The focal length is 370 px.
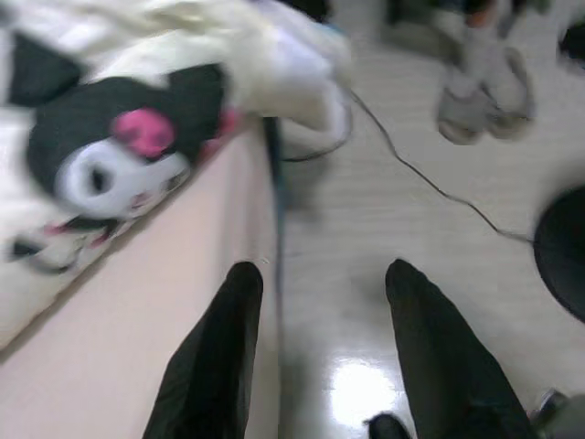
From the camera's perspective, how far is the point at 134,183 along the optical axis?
31.9 centimetres

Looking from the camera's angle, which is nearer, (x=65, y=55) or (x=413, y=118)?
(x=65, y=55)

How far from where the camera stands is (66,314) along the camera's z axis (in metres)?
0.34

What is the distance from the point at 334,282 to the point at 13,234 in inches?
24.38

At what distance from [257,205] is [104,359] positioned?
0.22 meters

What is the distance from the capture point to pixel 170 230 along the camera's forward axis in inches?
14.67

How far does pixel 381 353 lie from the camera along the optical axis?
0.73m

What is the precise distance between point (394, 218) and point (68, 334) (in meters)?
0.67

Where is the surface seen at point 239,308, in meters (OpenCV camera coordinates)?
(-0.013, 0.020, 0.082)

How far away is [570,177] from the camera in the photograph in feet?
2.72

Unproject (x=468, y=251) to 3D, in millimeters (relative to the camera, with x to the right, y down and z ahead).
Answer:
(371, 68, 799)

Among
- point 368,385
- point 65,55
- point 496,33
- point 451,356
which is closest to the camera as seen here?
point 451,356

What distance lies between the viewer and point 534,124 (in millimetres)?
879

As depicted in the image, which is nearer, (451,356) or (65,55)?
(451,356)

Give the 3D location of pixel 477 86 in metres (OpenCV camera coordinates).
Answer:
(0.427, -0.313, 0.871)

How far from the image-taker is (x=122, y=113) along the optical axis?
0.995 ft

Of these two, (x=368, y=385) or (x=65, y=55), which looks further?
(x=368, y=385)

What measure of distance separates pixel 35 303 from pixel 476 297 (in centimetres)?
75.1

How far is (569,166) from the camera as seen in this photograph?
0.84 metres

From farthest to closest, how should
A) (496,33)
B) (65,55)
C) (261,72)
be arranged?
(496,33) → (261,72) → (65,55)

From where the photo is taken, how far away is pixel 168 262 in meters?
0.36

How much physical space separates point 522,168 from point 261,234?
70.5 cm

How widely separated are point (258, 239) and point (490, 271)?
577 mm
